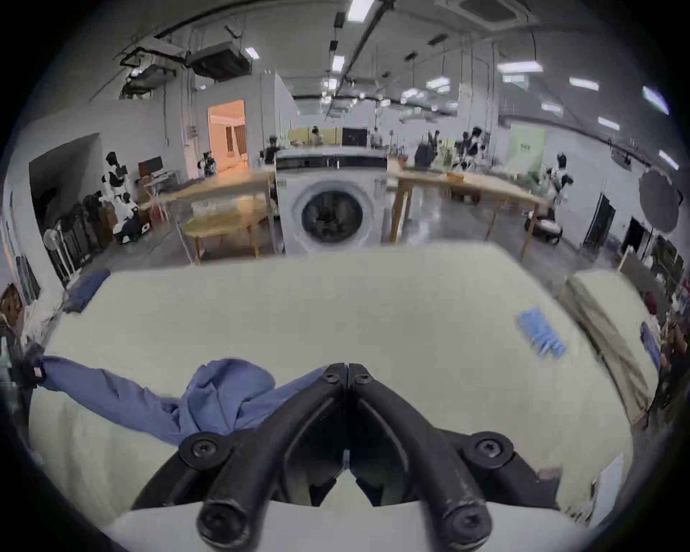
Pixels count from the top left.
> am i right that the surface at (x=490, y=258) is further from camera than the surface at (x=368, y=196)
no
> What's the depth of the surface at (x=503, y=359) in this frame? Reply in plain English.
Roughly 12.6 in.
> depth of the surface at (x=420, y=228)
Reply in plain English.
About 96.7 in.
> Which lies at the greater depth: the surface at (x=501, y=226) or the surface at (x=495, y=375)? Reply in plain English.
The surface at (x=501, y=226) sits farther back.
> Estimate how far from the lens the surface at (x=243, y=262) is. Reply in plain English.
Maybe 23.9 in.
> Estimate the real-world distance between the surface at (x=490, y=258) and the surface at (x=503, y=359). Reply in plain English.
Estimated: 17.7 in.
